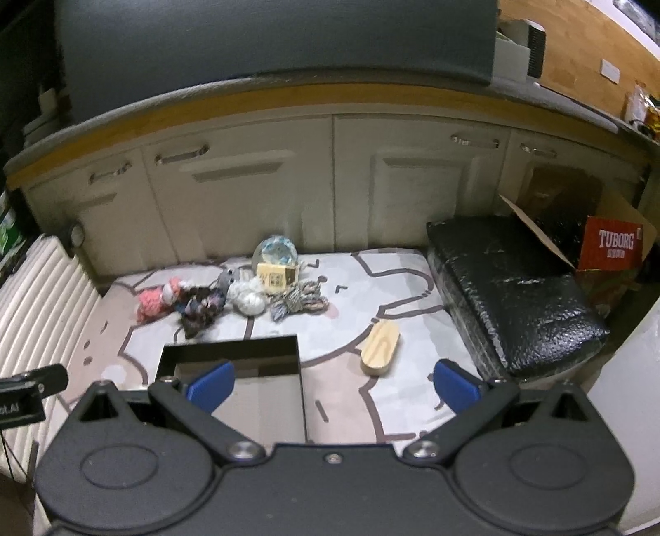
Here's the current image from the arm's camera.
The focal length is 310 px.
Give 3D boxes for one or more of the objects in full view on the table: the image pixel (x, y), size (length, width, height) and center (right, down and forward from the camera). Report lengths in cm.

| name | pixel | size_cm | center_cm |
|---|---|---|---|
| wooden block | [377, 353] | [9.4, 4.3, 2.1] | [7.5, 11.9, 44.2] |
| dark yarn bundle | [199, 307] | [13.0, 6.9, 4.9] | [-20.9, 6.0, 50.3] |
| white plush toy | [248, 297] | [6.4, 4.6, 4.7] | [-13.9, 5.5, 50.9] |
| gray rope toy | [306, 296] | [9.4, 4.0, 4.1] | [-5.4, 5.6, 50.8] |
| wooden block | [275, 278] | [7.3, 4.4, 4.6] | [-9.3, 2.8, 54.0] |

